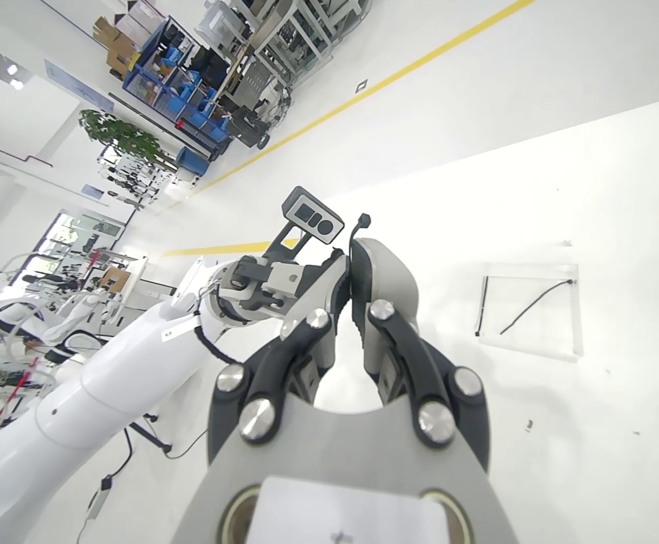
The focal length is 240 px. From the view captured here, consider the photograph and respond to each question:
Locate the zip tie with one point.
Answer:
(363,220)

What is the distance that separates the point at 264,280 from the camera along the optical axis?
0.17 meters

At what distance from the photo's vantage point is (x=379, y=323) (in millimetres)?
83

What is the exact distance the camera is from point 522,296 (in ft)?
0.91

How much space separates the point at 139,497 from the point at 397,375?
9.901 feet

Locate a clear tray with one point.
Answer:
(550, 337)

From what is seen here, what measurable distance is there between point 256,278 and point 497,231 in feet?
1.10

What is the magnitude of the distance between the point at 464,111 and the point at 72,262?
6620 mm

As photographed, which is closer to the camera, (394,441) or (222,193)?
(394,441)

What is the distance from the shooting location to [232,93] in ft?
10.88

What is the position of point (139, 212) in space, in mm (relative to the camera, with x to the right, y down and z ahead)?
(-4296, -1385, 5651)

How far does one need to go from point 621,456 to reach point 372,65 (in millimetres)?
2958

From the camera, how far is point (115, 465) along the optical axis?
2.57 metres

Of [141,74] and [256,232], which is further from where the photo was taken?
[141,74]

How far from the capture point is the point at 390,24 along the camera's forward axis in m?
2.19

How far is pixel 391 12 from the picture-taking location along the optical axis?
225.9 cm

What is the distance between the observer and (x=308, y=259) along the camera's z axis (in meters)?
0.60

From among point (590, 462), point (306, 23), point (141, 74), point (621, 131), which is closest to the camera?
point (590, 462)

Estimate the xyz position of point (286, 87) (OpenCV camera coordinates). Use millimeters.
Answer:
(-615, -2699, 3273)
